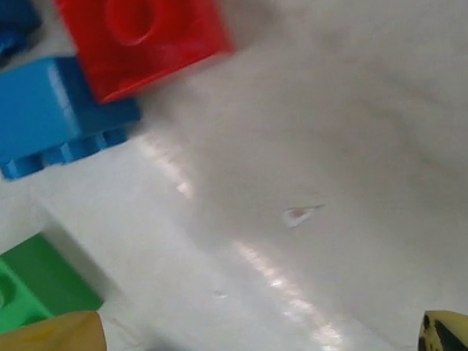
The vertical direction in the picture that takes the blue brick at pixel (33, 117) to the green lego at pixel (28, 285) is down.
In image coordinates, the gripper lies on the following side of the blue brick at pixel (33, 117): right.
With respect to the green lego at pixel (28, 285), the fingertips show up on the right side of the frame.
